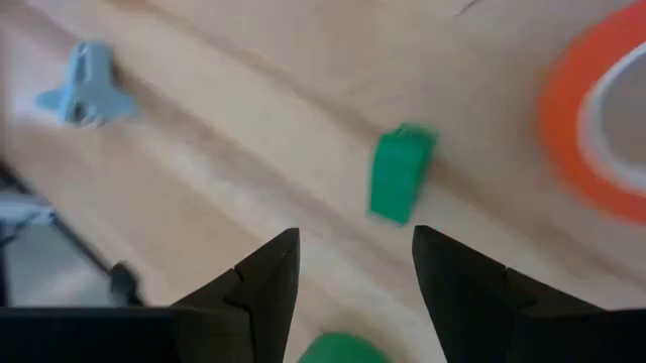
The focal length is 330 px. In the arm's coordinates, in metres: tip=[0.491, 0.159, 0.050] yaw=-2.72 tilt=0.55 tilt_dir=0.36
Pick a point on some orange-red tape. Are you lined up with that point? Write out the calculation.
Orange-red tape: at (597, 122)
Where the gripper would land: (387, 210)
Error right in the image: about 0.059 m
Error up in the image: about 0.041 m
Image right, in the arm's axes = (cos(yaw), sin(yaw)) = (cos(-2.72), sin(-2.72)) = (-0.912, -0.409)
Image up, in the arm's axes = (-sin(yaw), cos(yaw)) = (0.409, -0.912)
Move = error right * image right + error up * image up = 0.059 * (-0.912, -0.409) + 0.041 * (0.409, -0.912) = (-0.037, -0.062) m
Target = tip + move = (0.491, 0.159) + (-0.037, -0.062) = (0.454, 0.097) m
Length of the move = sqrt((-0.037)^2 + (-0.062)^2) = 0.072 m
Lined up (within 0.02 m)? 0.072 >= 0.02, so no
